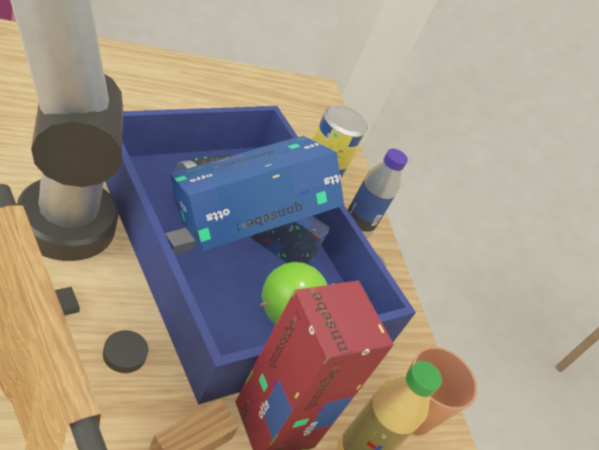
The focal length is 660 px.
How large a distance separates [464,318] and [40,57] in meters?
1.87

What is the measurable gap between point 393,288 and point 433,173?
2.04 m

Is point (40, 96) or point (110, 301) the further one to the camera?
point (110, 301)

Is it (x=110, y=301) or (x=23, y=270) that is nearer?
(x=23, y=270)

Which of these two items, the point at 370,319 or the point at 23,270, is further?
the point at 370,319

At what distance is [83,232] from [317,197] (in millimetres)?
266

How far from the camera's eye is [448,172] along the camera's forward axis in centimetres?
278.9

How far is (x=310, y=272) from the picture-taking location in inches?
29.32

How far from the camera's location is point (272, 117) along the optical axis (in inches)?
37.84

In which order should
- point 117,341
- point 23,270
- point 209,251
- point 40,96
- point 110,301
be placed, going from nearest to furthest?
point 23,270 < point 40,96 < point 117,341 < point 110,301 < point 209,251

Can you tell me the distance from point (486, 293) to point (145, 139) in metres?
1.73

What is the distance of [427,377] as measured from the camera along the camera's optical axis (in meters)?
0.60

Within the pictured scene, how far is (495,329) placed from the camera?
2224mm

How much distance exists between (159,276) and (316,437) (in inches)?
9.52

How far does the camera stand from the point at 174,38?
9.167 ft

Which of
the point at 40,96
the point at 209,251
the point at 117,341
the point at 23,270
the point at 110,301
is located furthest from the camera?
the point at 209,251

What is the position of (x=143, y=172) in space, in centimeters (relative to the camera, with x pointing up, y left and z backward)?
(7.1, 21.0, -88.0)

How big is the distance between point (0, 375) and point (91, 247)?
0.21m

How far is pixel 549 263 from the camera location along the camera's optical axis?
258.2 cm

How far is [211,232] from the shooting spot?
2.331 feet

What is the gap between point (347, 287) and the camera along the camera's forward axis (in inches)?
23.00

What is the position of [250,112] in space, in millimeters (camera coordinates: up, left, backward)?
(160, 70, -935)

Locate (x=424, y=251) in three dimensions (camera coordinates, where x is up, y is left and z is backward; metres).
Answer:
(-0.095, -0.453, -2.381)
